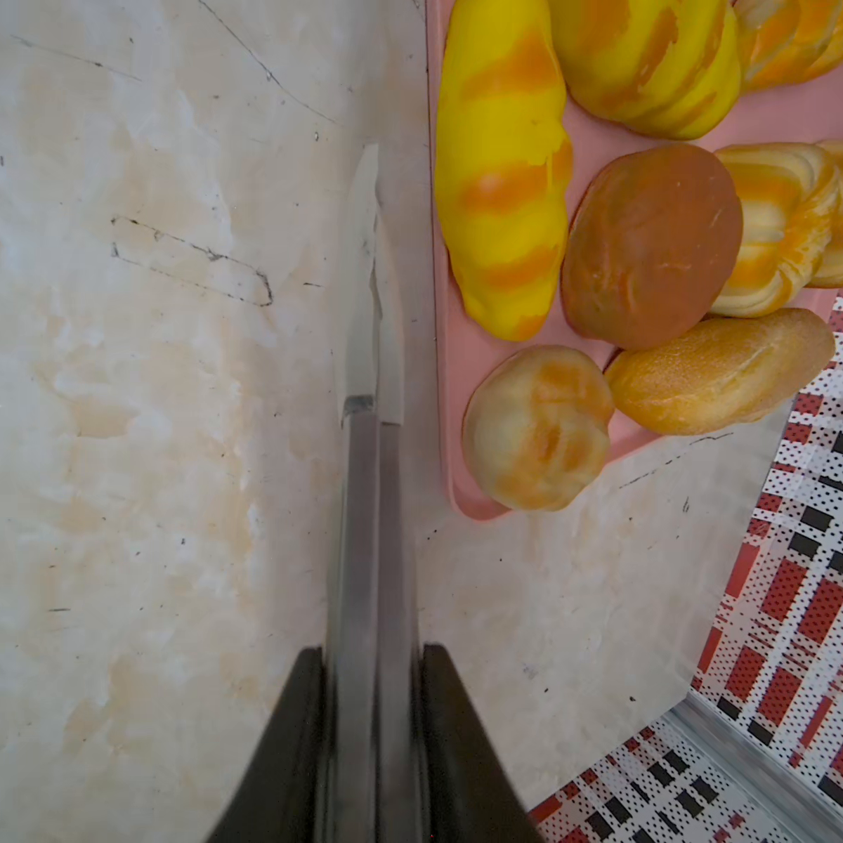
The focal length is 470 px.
required jaw opening for the small bun located at (x=539, y=408) (cm)	7
lens-to-brown bun located at (x=657, y=232) distance (cm)	21
